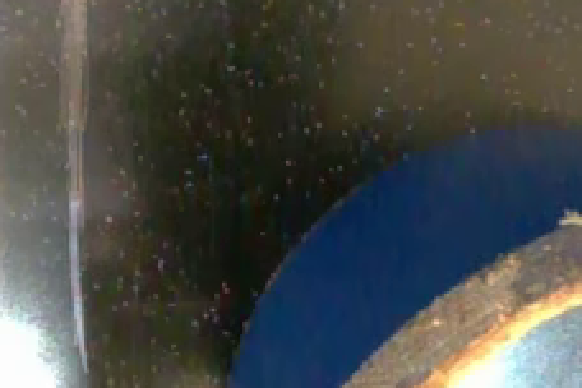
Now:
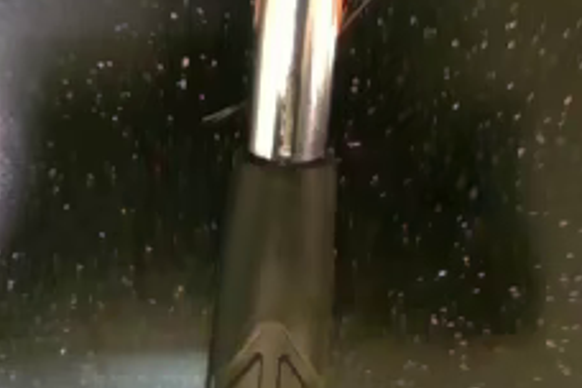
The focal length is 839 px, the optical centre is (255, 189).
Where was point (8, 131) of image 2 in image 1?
out of view
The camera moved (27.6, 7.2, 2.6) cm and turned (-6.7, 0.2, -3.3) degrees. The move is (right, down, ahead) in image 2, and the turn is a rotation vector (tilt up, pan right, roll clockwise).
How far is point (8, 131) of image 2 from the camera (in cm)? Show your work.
Same point in image 1: out of view, so can't triangulate
Estimated depth ≈ 11.2 cm
